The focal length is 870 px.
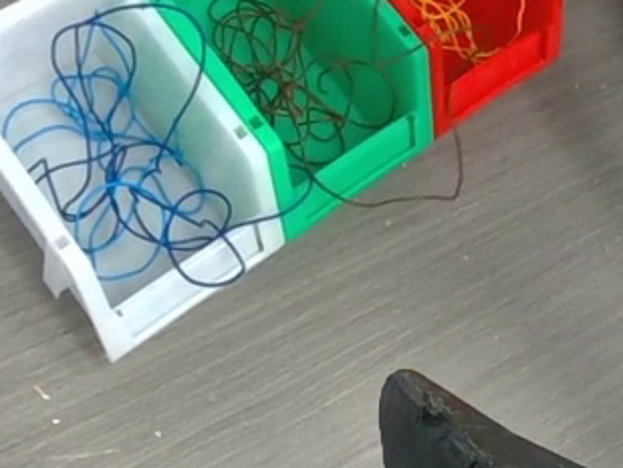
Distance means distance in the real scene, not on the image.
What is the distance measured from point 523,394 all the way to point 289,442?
15.2 centimetres

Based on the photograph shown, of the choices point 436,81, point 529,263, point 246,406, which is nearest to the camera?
point 246,406

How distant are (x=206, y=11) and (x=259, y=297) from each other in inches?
7.54

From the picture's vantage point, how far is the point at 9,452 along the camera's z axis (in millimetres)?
440

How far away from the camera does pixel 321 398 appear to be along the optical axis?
506 mm

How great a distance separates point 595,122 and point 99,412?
396mm

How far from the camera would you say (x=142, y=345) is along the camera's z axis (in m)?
0.48

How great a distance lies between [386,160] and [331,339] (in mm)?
112

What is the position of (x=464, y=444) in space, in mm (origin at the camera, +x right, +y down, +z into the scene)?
(18, 25, 104)

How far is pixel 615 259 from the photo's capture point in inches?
23.73

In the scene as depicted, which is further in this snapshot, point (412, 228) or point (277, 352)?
point (412, 228)

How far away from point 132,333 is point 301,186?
5.02 inches

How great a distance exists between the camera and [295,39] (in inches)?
22.71

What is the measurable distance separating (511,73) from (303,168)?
14.8 centimetres

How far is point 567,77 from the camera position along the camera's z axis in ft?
2.11

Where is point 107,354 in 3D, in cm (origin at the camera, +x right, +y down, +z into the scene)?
(-10.7, 6.3, 44.5)

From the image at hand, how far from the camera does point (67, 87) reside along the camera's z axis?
0.51 metres

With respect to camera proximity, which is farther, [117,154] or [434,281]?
[434,281]

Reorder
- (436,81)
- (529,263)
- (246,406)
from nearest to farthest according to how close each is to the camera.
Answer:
(246,406)
(436,81)
(529,263)

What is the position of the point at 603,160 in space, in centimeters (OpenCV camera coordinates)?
(19.6, -4.9, 62.8)

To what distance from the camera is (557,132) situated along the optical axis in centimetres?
62.4

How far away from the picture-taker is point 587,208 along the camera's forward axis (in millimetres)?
610

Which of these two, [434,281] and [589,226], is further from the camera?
[589,226]
